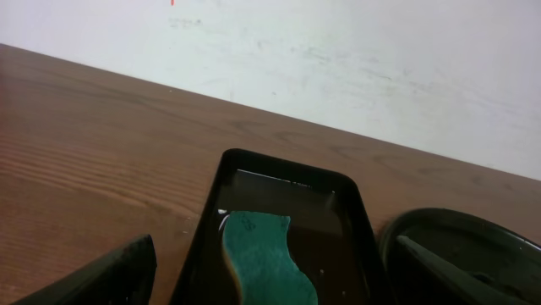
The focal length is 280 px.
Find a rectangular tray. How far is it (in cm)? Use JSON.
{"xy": [264, 183], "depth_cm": 38.1}
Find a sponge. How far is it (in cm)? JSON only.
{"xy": [271, 282], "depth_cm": 23.8}
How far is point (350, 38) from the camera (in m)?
0.526
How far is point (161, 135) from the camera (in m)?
0.429
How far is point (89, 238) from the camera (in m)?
0.258
